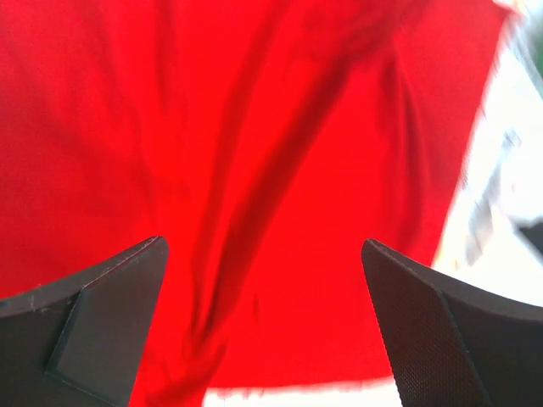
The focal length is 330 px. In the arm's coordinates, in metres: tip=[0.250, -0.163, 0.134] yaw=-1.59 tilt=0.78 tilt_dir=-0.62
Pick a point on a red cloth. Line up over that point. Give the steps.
Red cloth: at (268, 135)
Spot straight below the gripper: (189, 196)
Error right in the picture ≈ 0.064 m
Error up in the picture ≈ 0.043 m
Picture right, in the arm's axes = (cos(yaw), sin(yaw)) = (cos(-1.59), sin(-1.59)) = (-0.019, -1.000)
Picture up, in the arm's axes = (-sin(yaw), cos(yaw)) = (1.000, -0.019)
Move = error right × picture right + error up × picture up = 0.064 × (-0.019, -1.000) + 0.043 × (1.000, -0.019) = (0.042, -0.065) m
Target = tip + move = (0.250, -0.163) + (0.042, -0.065) = (0.292, -0.228) m
Distance to move = √(0.042² + (-0.065)²) = 0.077 m
Lined up before the move (within 0.02 m)? 0.077 ≥ 0.02, so no
